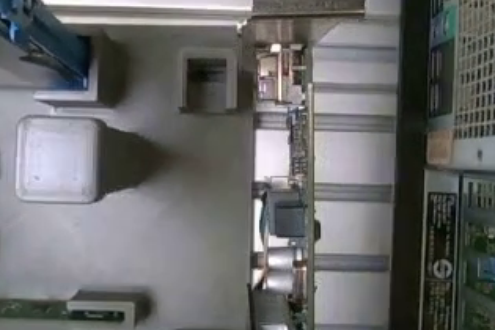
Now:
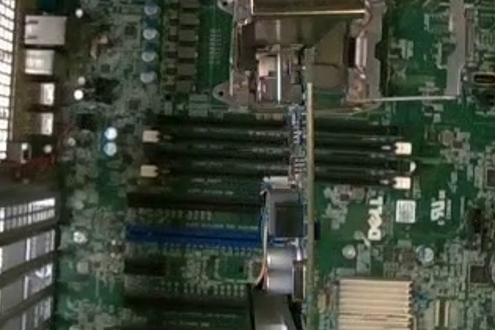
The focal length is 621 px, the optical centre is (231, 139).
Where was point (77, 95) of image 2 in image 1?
hidden
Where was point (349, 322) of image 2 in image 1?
out of view
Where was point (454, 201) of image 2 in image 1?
out of view
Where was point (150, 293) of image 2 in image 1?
out of view
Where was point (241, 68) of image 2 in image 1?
out of view
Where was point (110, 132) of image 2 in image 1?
out of view
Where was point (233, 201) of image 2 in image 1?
out of view
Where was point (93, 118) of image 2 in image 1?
out of view
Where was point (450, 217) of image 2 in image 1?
out of view
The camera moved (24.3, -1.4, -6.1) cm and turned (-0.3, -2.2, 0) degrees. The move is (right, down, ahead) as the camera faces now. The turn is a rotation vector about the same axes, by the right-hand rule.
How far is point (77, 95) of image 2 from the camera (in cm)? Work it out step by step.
Same point in image 1: hidden, so can't triangulate
Depth ~ 38.0 cm
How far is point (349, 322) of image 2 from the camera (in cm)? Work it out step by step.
Same point in image 1: out of view, so can't triangulate
Depth ~ 36.7 cm
